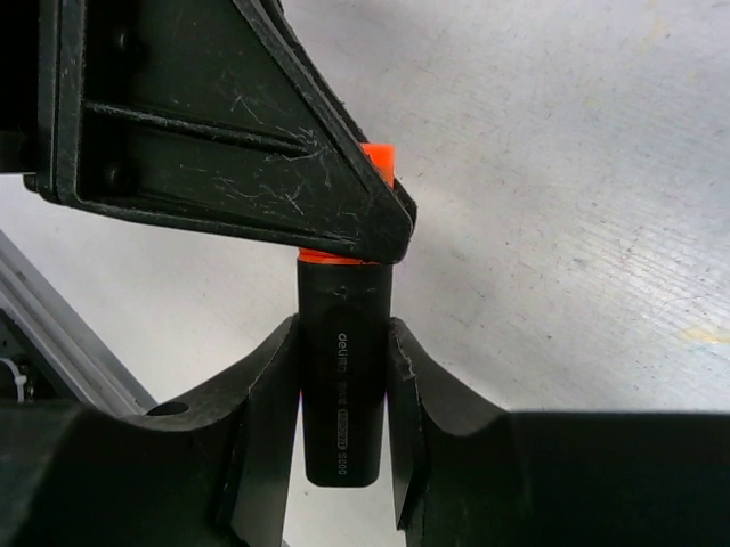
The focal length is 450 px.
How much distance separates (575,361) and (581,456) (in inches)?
7.87

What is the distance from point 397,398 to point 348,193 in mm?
53

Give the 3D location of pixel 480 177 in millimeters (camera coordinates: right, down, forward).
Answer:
(61, -55, 237)

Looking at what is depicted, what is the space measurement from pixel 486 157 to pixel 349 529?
8.87 inches

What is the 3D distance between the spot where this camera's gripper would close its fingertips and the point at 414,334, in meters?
0.106

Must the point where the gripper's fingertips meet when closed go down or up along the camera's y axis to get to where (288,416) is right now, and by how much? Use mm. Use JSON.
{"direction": "down", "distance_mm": 21}

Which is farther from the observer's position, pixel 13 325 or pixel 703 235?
pixel 13 325

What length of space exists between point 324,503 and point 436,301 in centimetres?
14.1

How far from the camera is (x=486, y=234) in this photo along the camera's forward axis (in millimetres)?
234

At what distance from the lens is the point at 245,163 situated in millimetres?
111

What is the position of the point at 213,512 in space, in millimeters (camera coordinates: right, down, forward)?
(-23, 36, 68)

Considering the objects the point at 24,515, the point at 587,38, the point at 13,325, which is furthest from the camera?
the point at 13,325

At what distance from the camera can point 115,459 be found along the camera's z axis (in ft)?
0.146

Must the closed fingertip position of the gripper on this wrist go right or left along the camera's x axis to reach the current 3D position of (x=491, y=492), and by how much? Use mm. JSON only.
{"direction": "right", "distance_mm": 20}

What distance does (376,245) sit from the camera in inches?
4.54

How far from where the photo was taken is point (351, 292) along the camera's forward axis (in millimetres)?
127

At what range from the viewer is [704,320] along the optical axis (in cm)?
19.0

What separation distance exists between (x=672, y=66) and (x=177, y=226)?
22.3 cm

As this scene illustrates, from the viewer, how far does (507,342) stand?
22.7 centimetres

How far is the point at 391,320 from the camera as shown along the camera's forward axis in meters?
0.144

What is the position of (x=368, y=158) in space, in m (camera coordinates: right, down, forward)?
(0.001, -0.031, 0.113)

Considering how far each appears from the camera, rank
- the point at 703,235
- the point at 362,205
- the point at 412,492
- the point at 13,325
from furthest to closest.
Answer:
1. the point at 13,325
2. the point at 703,235
3. the point at 362,205
4. the point at 412,492

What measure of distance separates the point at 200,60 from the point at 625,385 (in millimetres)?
211

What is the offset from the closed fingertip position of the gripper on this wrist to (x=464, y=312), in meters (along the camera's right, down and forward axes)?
(0.059, 0.001, 0.088)

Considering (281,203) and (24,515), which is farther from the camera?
(281,203)

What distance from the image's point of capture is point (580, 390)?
0.210m

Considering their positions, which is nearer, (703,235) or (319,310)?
(319,310)
